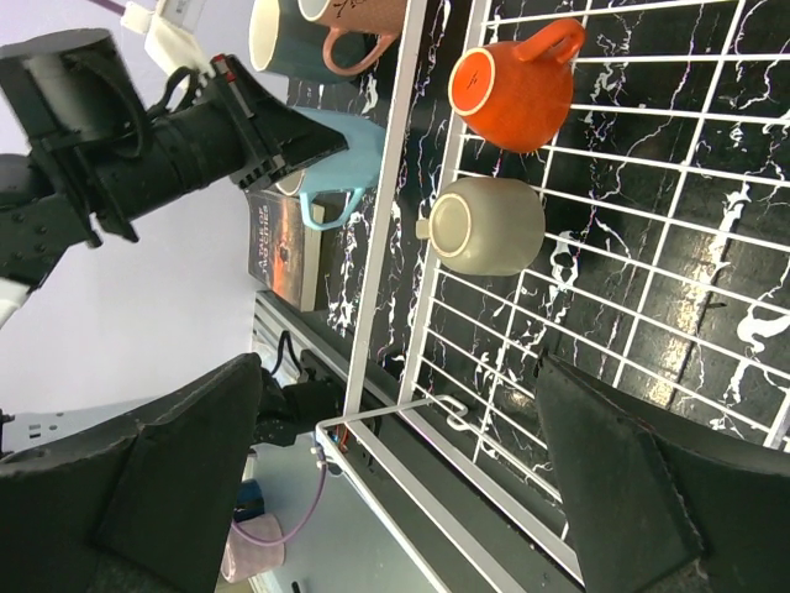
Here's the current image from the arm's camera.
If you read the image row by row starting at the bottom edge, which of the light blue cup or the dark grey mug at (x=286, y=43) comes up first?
The light blue cup.
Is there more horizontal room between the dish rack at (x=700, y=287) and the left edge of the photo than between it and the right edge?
Yes.
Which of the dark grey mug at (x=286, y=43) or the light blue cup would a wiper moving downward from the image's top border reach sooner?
The dark grey mug.
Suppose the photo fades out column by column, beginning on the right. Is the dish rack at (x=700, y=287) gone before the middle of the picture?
Yes.
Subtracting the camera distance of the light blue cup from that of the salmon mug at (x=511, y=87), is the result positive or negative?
Negative.
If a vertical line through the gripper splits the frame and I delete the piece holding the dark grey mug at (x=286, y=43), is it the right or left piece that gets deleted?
Left.
